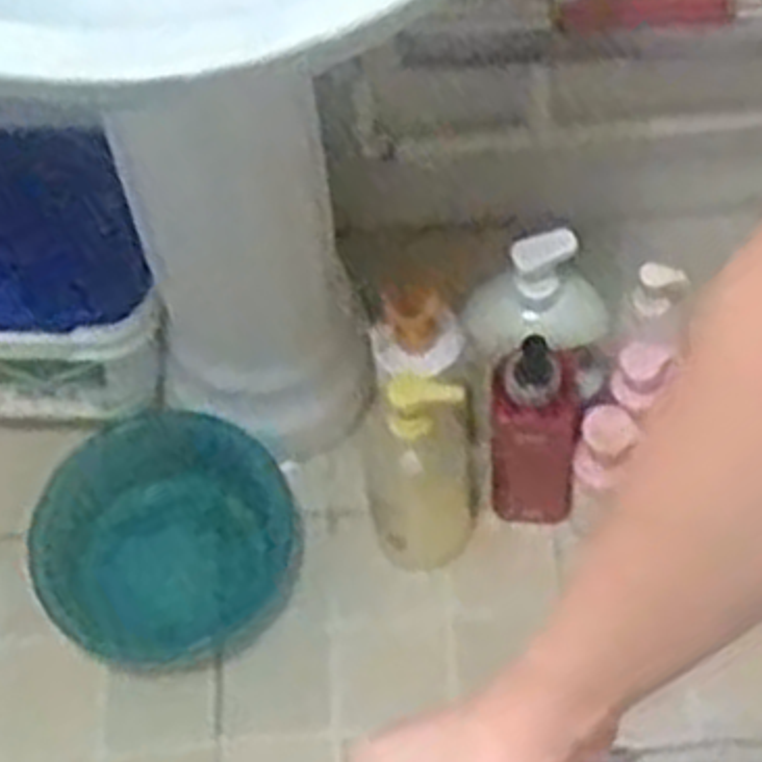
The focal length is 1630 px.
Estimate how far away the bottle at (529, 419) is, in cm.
135.3
